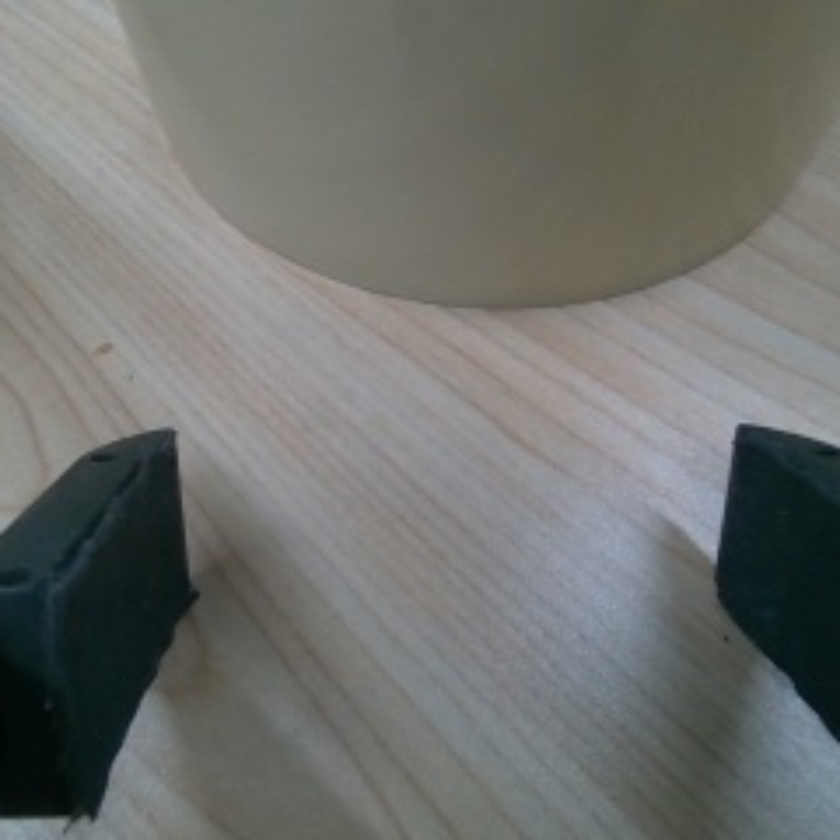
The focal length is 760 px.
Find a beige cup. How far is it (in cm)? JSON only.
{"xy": [484, 152], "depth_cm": 10.0}
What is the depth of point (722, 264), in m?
0.13
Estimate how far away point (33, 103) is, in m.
0.15
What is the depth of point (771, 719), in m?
0.10
